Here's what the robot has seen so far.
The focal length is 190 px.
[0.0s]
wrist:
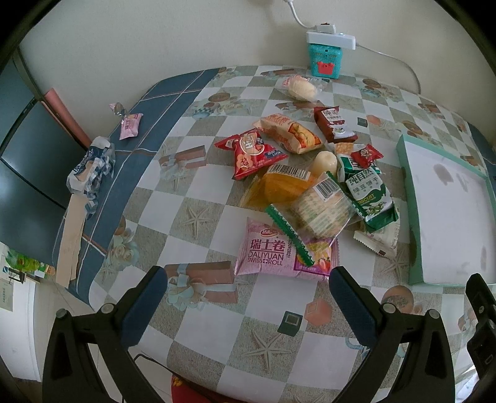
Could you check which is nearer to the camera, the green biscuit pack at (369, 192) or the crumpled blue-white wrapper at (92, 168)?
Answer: green biscuit pack
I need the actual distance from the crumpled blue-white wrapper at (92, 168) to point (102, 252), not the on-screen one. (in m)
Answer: 0.210
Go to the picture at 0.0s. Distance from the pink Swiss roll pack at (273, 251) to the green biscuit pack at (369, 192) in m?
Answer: 0.121
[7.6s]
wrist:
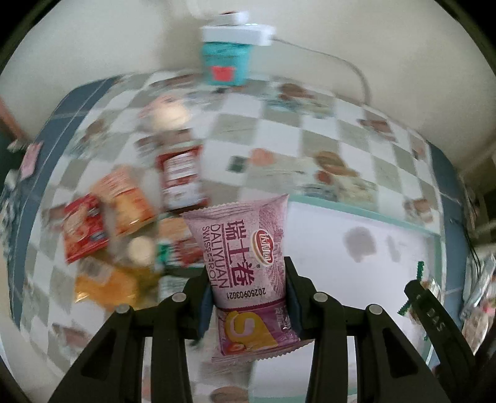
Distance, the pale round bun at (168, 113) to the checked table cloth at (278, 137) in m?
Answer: 0.160
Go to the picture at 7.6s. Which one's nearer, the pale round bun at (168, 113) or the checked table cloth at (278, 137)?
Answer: pale round bun
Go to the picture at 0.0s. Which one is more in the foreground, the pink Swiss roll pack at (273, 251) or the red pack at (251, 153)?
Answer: pink Swiss roll pack
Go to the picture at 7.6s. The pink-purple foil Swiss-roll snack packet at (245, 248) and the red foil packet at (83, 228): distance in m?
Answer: 0.210
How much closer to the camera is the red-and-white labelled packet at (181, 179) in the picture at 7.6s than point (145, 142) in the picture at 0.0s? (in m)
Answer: 0.159
